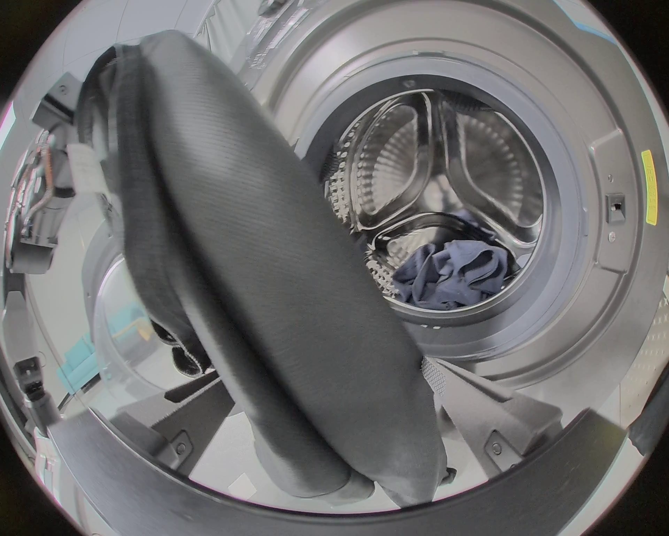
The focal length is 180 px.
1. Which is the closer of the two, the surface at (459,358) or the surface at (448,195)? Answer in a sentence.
The closer one is the surface at (459,358).
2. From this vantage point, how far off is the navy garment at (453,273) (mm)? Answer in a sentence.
It's 312 millimeters away.
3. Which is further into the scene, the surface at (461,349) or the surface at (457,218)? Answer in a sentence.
The farther one is the surface at (457,218).
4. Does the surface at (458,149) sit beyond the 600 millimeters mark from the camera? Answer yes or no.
no
